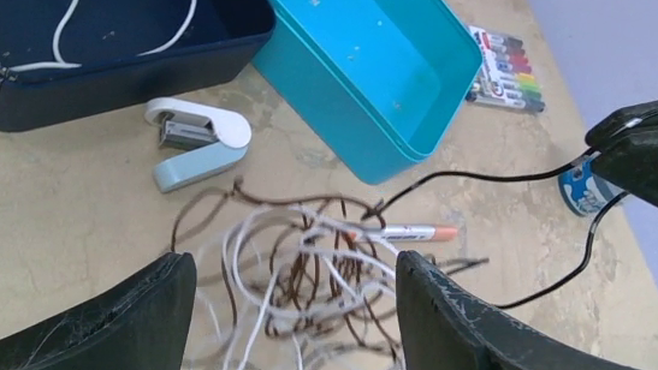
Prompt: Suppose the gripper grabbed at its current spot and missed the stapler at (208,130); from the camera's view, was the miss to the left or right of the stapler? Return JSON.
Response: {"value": "right"}

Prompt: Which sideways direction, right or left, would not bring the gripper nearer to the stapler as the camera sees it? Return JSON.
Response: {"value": "right"}

